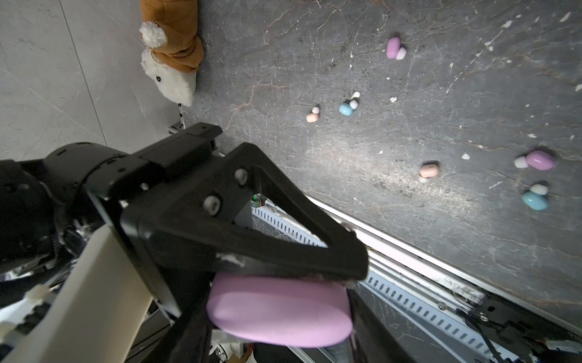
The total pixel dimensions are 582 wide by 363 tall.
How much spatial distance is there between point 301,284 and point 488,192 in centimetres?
31.7

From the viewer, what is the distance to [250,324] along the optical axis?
0.259 feet

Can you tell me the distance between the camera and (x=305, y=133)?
0.382 meters

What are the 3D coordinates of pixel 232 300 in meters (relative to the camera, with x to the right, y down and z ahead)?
(-0.017, 0.040, 0.075)

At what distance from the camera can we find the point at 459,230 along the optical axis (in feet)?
0.954

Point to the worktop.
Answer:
(346, 151)

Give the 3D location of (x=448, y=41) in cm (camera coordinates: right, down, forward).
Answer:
(19.5, -15.1, 23.3)

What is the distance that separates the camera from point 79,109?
0.483 metres

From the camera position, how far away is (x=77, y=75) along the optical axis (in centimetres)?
45.9

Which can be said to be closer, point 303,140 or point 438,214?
point 438,214

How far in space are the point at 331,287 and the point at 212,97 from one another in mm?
514

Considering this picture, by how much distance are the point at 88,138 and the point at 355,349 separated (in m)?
0.693

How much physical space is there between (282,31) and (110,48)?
43.8cm

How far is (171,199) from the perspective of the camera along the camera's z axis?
82 millimetres

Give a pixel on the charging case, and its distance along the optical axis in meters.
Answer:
[281, 314], 0.075 meters

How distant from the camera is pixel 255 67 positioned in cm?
39.5

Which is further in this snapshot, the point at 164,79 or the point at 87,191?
the point at 164,79

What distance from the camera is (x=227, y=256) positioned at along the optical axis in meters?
0.074

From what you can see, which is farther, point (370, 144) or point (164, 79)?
point (164, 79)
